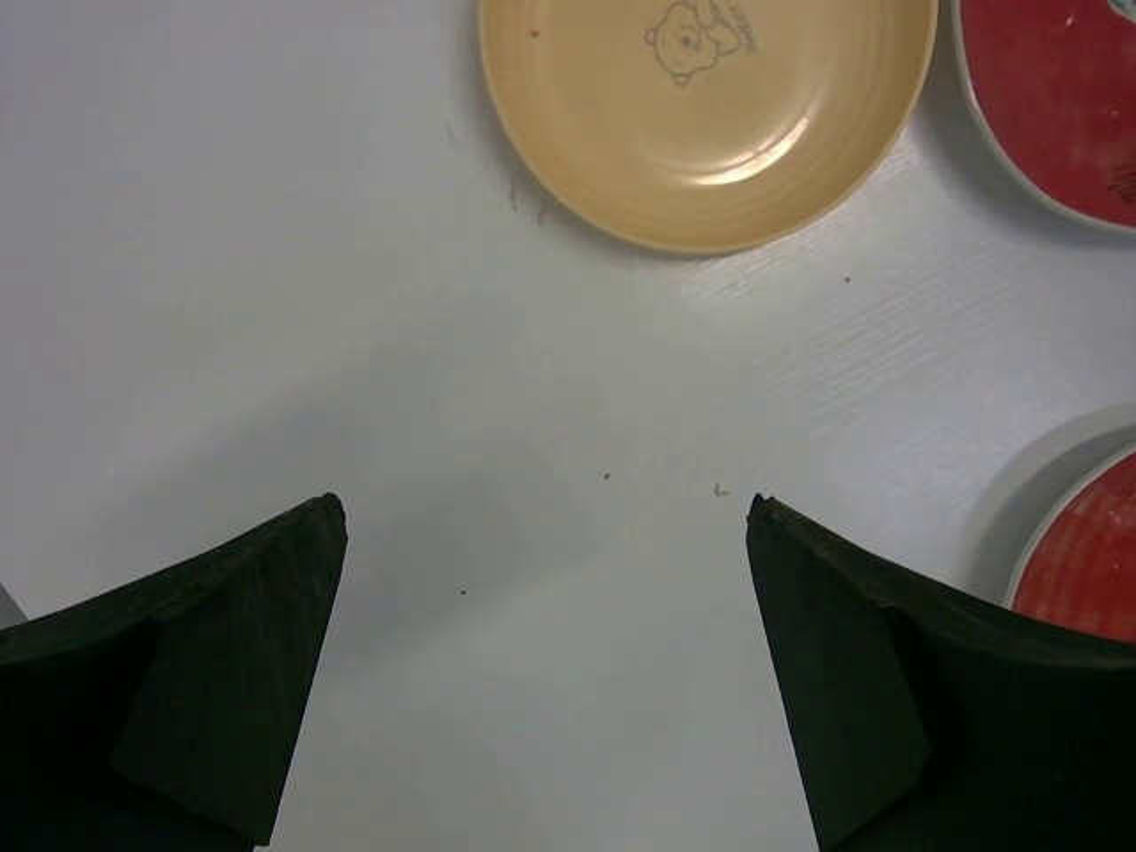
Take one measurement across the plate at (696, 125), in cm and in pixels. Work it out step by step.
Physical span ≈ 17.7 cm
Edge pixels: (504, 126), (902, 126)
Span in pixels = 902 − 504 = 398 px
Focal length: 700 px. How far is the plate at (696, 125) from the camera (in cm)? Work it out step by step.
Depth = focal length × physical span / span in pixels = 700 × 17.7 / 398 = 31.1 cm
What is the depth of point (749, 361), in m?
0.348
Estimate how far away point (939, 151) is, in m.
0.328
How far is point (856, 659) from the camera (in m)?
0.093
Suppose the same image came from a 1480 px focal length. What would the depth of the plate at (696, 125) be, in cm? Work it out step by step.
Depth = focal length × physical span / span in pixels = 1480 × 17.7 / 398 = 65.8 cm
